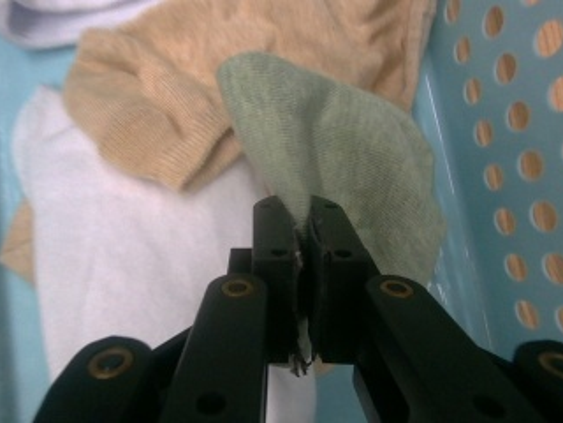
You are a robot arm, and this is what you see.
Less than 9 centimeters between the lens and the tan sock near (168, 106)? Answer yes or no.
No
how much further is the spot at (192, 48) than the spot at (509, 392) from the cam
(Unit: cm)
About 9 centimeters.
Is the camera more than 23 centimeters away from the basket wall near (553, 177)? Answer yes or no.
No
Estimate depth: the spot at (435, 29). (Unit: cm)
The spot at (435, 29) sits about 15 centimeters away.
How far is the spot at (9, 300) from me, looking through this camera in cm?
The camera is 13 centimeters from the spot at (9, 300).
